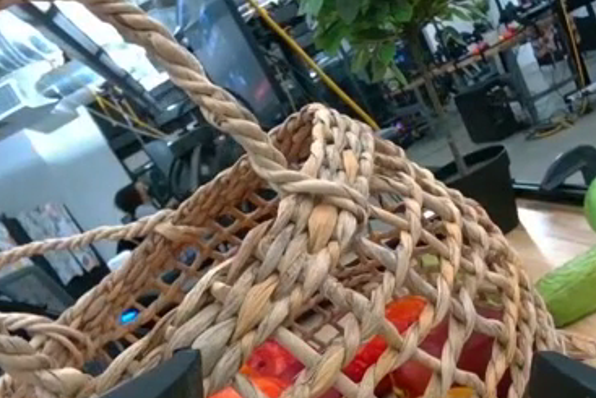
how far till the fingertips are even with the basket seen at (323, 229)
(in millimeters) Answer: 67 millimeters
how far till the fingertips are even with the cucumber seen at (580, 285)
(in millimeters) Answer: 311 millimeters
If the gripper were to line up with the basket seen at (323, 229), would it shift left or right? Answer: Left
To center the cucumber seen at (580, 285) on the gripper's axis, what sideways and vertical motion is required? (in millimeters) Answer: 202 millimeters to the right, then 102 millimeters down
